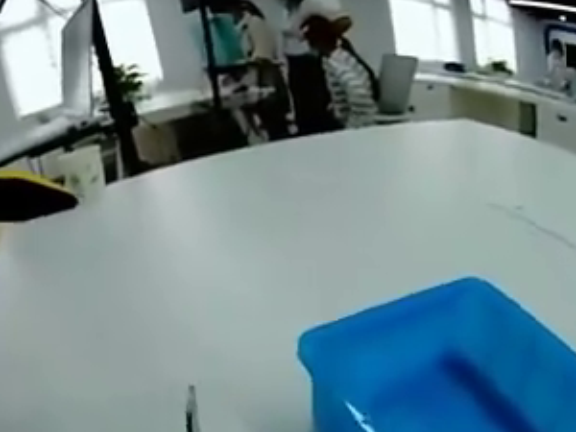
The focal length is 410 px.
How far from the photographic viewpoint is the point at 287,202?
0.487 metres

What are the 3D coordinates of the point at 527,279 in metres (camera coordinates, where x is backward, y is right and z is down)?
(-0.314, 0.214, 0.040)

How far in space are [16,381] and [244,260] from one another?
0.706ft

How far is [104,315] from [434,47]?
19.183 feet

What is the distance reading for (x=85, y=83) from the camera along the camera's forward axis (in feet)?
2.161

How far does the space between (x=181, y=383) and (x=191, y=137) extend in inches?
102.72

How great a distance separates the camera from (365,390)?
0.196 m

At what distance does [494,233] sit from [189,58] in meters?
4.275

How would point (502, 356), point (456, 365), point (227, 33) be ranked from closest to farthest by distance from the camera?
1. point (502, 356)
2. point (456, 365)
3. point (227, 33)

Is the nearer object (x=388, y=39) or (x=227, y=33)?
(x=227, y=33)

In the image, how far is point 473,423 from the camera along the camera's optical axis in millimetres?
179

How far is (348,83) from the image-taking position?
1937 mm

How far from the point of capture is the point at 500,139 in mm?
870

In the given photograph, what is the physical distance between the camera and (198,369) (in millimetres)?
228

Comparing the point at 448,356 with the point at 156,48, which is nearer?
the point at 448,356

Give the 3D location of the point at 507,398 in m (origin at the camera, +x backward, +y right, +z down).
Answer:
(-0.185, 0.127, 0.088)

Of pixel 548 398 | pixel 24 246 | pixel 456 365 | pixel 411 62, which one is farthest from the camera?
pixel 411 62

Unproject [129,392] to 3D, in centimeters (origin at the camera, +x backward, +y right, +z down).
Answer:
(-21.0, -9.3, 10.3)

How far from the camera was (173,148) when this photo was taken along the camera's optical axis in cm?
278.4

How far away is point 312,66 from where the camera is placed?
234.4 centimetres

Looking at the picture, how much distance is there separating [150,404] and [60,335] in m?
0.117

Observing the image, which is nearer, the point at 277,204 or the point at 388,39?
the point at 277,204

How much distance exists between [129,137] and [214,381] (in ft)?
2.447
